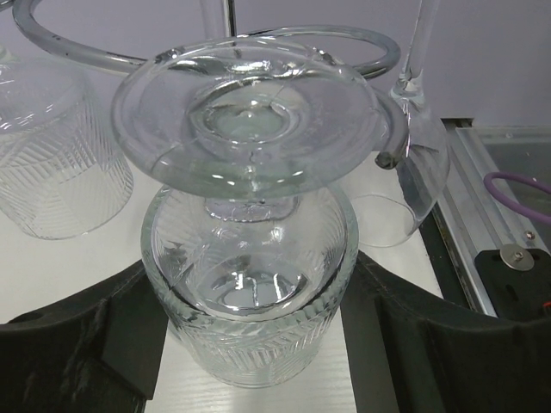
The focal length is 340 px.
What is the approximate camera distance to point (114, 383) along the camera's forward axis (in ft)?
0.244

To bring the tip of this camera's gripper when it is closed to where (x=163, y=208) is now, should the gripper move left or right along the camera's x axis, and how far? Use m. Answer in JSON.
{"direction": "left", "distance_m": 0.029}

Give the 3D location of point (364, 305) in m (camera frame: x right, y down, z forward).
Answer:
(0.026, 0.028, 0.101)

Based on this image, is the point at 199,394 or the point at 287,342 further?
the point at 199,394

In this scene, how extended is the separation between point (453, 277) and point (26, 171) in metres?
0.330

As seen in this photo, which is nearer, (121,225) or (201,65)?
(201,65)

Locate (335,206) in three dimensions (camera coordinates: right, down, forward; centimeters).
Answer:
(1.9, -0.1, 11.1)

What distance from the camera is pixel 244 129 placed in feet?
0.240

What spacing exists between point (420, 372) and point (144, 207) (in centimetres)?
33.9

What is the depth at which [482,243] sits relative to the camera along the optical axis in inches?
13.11

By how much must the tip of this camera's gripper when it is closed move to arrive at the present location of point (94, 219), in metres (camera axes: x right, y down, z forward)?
(-0.098, -0.014, 0.041)

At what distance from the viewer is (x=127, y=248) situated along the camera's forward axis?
0.325 metres

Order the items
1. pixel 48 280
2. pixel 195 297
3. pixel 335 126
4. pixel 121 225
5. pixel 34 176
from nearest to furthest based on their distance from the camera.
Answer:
pixel 335 126
pixel 195 297
pixel 34 176
pixel 48 280
pixel 121 225

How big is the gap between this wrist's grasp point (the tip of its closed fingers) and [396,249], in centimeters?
21.8

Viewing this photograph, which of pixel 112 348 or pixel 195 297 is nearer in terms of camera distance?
pixel 112 348

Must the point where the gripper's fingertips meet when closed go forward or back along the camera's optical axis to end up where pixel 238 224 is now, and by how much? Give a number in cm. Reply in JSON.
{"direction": "back", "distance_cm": 4.5}

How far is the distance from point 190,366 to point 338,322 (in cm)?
12.4

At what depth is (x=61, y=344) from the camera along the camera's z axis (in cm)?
5.8

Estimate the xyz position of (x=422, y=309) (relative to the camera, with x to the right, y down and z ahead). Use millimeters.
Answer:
(33, 22, 76)

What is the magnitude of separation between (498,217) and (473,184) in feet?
0.159

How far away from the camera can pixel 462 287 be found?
0.305 meters

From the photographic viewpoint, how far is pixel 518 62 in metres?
0.385

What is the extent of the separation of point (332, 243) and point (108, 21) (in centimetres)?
36.9

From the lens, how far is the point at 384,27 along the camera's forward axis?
1.168 ft

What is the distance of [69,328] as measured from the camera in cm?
6.6

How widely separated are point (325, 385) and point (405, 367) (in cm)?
20.7

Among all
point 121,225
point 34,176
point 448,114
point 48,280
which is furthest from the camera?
point 448,114
